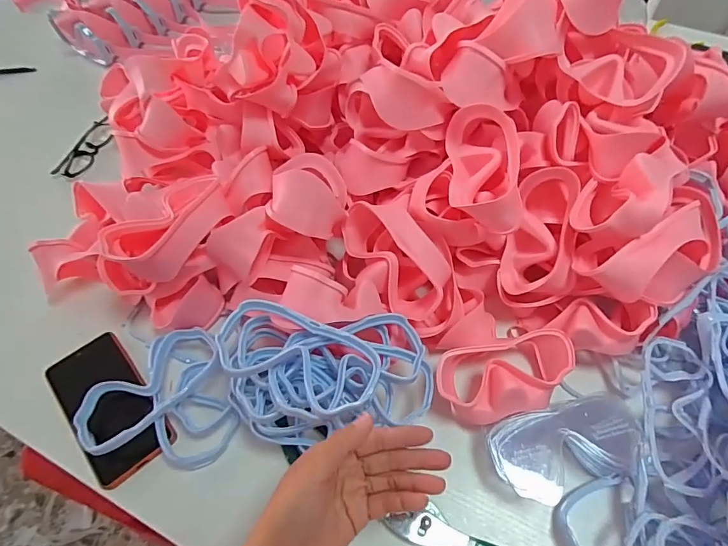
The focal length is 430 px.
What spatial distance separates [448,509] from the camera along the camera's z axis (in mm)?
416

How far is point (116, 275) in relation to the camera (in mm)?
498

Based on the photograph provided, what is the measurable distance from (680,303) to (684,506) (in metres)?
0.192

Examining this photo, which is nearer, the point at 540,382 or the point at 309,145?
the point at 540,382

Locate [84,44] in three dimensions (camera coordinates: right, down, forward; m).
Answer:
(-0.528, -0.435, 0.858)

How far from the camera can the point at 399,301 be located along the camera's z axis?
0.485 meters

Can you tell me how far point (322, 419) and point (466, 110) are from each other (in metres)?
0.348

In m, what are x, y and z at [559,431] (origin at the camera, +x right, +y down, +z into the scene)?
(0.185, 0.150, 0.401)

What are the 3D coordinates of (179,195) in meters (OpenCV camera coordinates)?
(-0.213, -0.090, 0.517)

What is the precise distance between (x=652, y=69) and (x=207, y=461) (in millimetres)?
624

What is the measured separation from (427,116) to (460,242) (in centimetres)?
14.8

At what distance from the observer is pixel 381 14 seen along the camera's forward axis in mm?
548

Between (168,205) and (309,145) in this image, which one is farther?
(309,145)

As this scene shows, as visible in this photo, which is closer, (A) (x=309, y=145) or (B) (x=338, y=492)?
(B) (x=338, y=492)

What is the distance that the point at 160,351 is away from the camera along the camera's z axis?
484 millimetres

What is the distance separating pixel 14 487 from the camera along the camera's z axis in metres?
1.186

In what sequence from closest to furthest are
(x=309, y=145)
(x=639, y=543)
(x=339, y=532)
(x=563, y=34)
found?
(x=339, y=532) < (x=639, y=543) < (x=563, y=34) < (x=309, y=145)

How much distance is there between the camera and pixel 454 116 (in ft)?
1.584

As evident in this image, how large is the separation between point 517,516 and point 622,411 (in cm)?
14.5

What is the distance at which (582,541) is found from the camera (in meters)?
0.401

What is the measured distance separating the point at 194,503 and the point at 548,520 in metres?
0.432

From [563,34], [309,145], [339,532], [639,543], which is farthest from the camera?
[309,145]

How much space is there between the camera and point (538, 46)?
435mm
